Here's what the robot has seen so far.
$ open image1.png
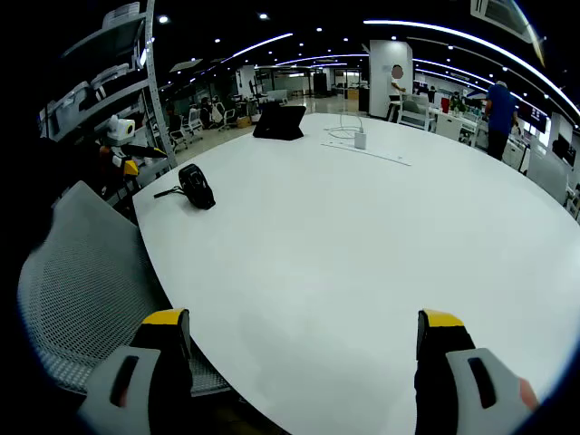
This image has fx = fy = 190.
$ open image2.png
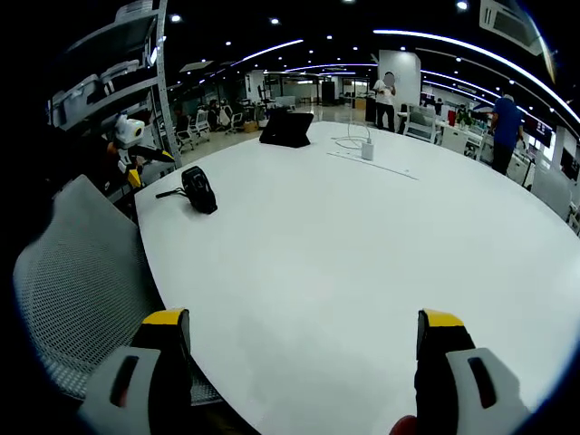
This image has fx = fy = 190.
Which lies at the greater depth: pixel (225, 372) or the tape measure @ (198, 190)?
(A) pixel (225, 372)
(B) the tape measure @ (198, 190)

(B)

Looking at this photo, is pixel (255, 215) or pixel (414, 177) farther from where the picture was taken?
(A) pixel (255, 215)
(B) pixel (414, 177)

(B)

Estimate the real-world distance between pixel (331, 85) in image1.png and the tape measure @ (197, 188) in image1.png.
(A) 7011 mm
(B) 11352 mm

(A)

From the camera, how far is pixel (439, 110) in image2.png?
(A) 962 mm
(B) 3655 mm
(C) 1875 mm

(B)

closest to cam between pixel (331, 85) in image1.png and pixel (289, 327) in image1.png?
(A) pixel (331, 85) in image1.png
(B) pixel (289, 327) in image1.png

(B)

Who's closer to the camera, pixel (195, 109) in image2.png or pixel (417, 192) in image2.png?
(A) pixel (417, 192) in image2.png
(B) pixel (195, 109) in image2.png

(A)

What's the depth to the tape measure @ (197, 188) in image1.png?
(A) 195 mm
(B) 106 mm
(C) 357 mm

(C)

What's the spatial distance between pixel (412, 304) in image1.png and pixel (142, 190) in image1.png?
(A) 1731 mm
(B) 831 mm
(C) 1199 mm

(B)

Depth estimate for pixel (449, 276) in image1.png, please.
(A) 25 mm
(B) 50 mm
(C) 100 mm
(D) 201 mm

(D)

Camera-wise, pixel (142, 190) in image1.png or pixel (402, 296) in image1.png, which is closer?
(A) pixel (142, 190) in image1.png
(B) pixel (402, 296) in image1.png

(B)

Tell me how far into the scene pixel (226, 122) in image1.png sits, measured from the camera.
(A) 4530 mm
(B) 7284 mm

(A)

